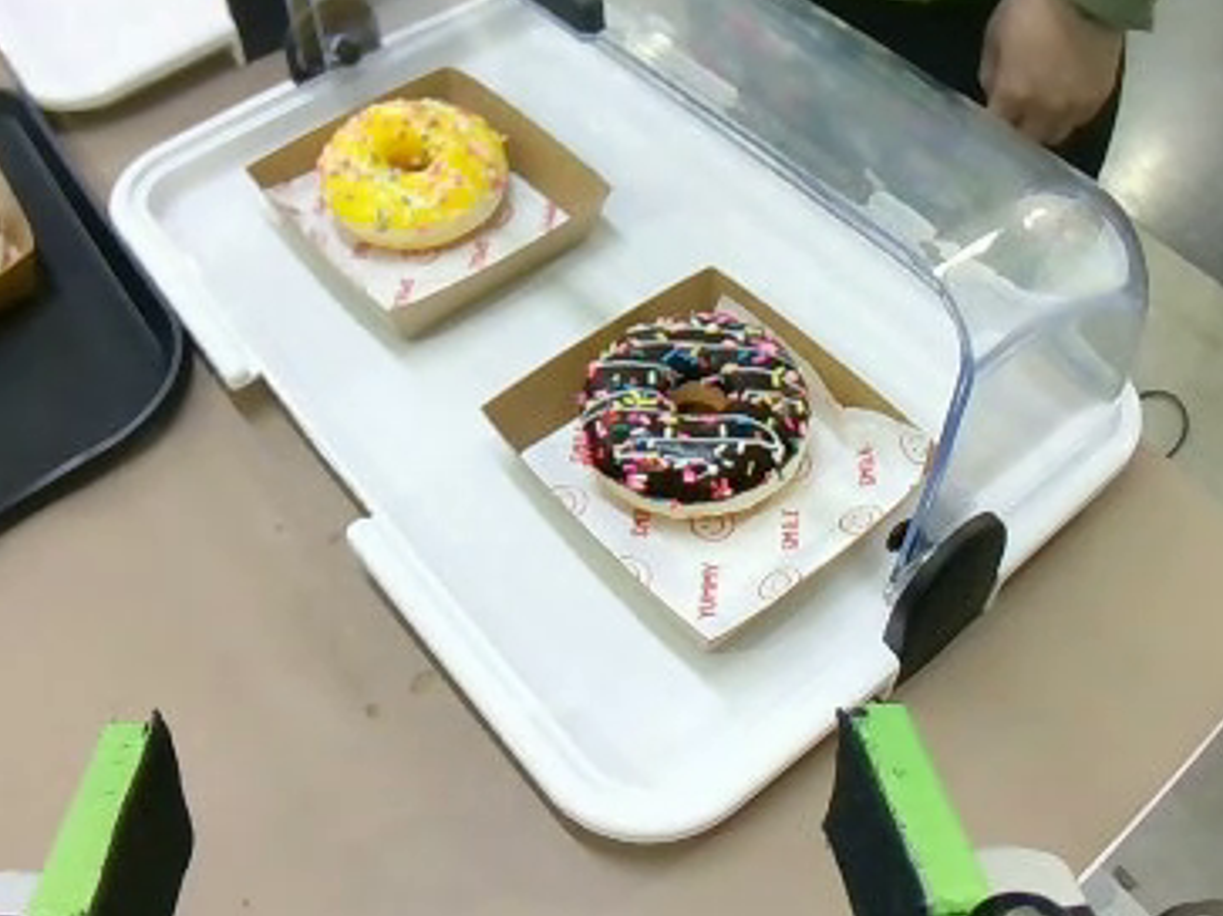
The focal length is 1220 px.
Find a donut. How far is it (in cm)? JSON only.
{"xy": [699, 412], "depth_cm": 47.7}
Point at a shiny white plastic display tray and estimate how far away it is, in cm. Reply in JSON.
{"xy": [645, 732], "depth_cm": 42.2}
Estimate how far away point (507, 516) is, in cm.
48.4
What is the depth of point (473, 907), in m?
0.390
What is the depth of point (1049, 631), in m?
0.439
